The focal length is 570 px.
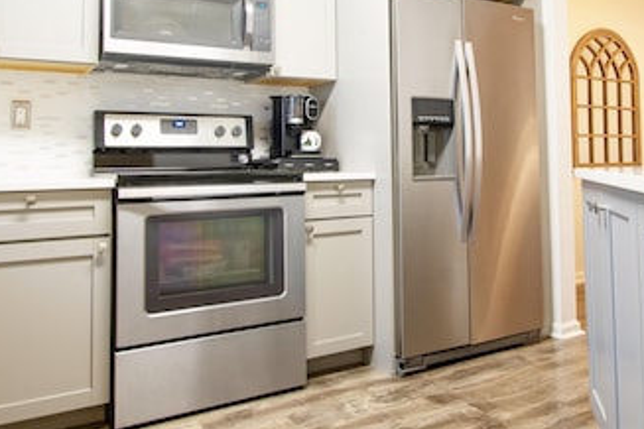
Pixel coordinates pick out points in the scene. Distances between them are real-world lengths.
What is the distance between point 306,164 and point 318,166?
6cm

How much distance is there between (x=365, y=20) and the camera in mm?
2729

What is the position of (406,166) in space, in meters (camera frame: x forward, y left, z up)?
(2.67, -0.41, 0.24)

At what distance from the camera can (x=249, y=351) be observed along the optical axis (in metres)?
2.46

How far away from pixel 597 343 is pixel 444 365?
1.10 metres

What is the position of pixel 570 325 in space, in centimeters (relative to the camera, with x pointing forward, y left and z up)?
(321, -139, -61)

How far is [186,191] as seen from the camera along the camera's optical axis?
2.29 meters

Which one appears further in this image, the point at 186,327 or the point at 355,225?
the point at 355,225

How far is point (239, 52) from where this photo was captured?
2.60 meters

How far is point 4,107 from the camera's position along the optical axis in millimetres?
2527

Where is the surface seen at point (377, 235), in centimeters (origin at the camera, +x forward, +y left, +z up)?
(278, -27, -9)

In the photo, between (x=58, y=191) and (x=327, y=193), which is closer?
(x=58, y=191)

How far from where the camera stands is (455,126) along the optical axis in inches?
108

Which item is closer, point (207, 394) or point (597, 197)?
point (597, 197)

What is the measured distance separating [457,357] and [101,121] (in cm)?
203

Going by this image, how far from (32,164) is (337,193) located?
1.36 meters

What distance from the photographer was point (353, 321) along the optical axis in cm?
278

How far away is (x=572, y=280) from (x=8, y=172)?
2909mm

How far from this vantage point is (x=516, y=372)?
271 cm

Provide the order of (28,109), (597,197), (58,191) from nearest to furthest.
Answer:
(597,197), (58,191), (28,109)

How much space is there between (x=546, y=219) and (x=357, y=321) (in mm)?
1261

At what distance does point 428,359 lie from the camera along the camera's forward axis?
2.79m

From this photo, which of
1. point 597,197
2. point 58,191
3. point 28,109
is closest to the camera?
point 597,197
